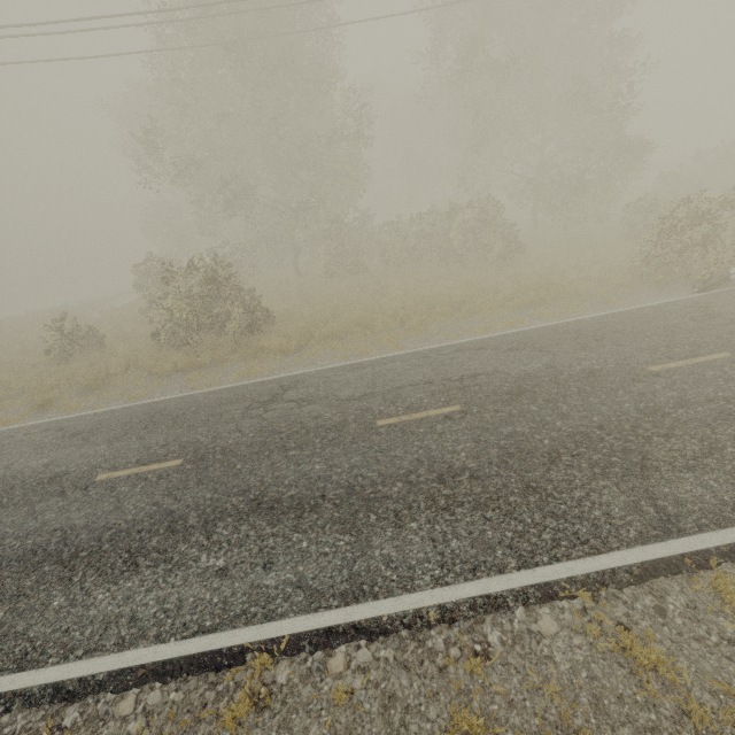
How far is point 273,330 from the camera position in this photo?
15594 millimetres

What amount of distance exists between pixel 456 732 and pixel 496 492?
2.85 m

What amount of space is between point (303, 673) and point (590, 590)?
11.1 ft

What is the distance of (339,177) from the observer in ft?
64.6

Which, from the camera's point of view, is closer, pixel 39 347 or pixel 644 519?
pixel 644 519

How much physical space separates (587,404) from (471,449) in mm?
2554

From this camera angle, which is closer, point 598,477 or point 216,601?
point 216,601

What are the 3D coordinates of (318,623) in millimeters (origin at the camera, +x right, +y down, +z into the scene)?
(-576, 3018, 4340)

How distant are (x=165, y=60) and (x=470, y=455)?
78.1ft

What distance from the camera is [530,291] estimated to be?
13.5m

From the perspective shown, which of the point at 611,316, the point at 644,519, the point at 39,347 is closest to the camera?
the point at 644,519

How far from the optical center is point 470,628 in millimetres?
4129

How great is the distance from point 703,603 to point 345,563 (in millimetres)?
4065

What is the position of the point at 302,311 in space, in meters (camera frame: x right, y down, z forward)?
(-2.88, -2.47, 16.31)

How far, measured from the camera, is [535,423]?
679 centimetres

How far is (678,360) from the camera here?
788 cm

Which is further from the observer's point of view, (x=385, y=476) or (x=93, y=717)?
(x=385, y=476)

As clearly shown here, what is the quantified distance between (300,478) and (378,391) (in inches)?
122

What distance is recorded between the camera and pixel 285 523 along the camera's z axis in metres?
5.68

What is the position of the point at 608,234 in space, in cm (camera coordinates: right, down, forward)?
(1369, -755, 2091)

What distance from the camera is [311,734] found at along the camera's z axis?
3564 mm

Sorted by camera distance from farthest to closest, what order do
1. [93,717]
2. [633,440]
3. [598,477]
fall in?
[633,440]
[598,477]
[93,717]
